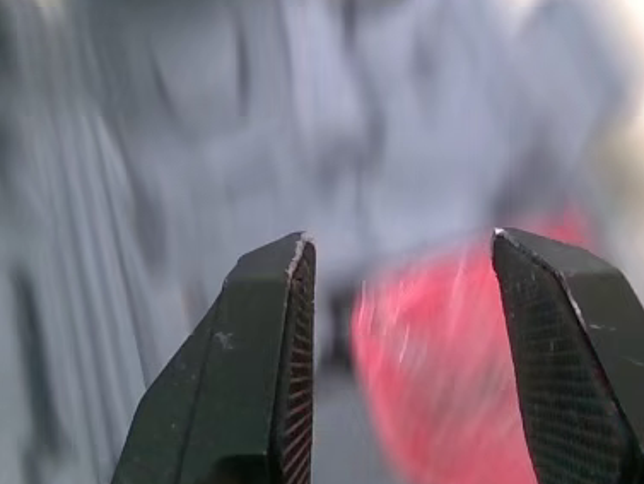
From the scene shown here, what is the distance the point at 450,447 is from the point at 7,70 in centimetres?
17.0

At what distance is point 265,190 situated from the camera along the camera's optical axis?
18.1 cm

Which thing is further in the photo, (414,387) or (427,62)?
(427,62)

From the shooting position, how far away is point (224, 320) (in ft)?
0.238

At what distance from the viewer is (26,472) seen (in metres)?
0.170

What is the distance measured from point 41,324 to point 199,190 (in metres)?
0.054

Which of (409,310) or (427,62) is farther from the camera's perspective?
(427,62)

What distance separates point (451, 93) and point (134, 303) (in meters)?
0.099

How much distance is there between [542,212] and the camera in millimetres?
160

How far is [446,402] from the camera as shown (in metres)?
0.141

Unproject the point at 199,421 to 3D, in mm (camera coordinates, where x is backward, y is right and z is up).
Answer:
(-63, -11, -16)

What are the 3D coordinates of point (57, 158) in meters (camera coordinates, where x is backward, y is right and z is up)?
(-0.189, -0.074, 0.024)

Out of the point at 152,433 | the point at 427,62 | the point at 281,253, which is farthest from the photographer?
the point at 427,62

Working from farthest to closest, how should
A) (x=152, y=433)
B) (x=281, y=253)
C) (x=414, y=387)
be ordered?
(x=414, y=387)
(x=281, y=253)
(x=152, y=433)

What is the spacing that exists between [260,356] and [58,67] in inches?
6.31

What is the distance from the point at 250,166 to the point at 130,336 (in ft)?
0.176

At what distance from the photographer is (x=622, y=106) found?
154 mm

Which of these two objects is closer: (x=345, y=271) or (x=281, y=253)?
(x=281, y=253)

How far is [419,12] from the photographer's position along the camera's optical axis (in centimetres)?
18.3

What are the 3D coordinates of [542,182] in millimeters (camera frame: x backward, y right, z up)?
(-162, 54, 15)

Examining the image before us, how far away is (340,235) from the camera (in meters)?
0.172

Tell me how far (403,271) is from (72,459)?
9.1 centimetres

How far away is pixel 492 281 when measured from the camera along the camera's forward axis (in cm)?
14.5
